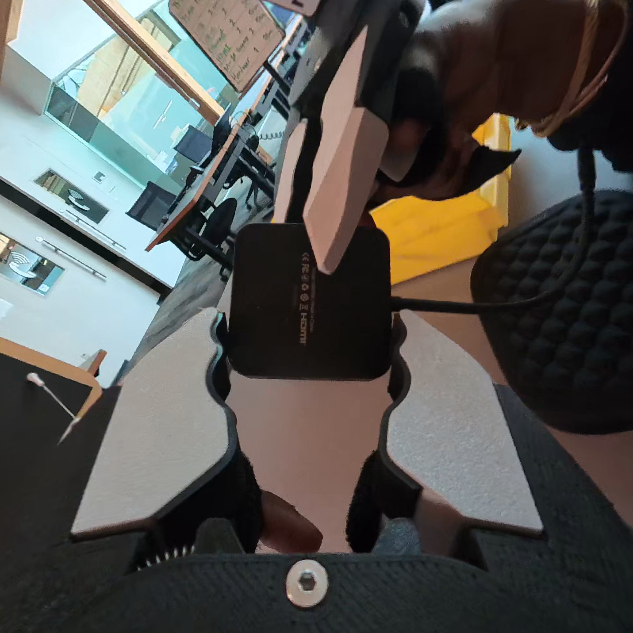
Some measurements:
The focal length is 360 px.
farther one between the black quilted cushion at column 598, row 304 and the yellow bin at column 438, row 226 - the yellow bin
the point at column 569, row 281 / the black quilted cushion at column 598, row 304 distance - 1.1 inches
depth of the point at column 193, row 252 - 120.5 inches
greater camera distance (the black square HDMI switch at column 277, row 327, the point at column 461, row 92) - the point at column 461, row 92
the point at column 308, row 69 behind the point at column 263, row 277 (depth) - 2.0 inches
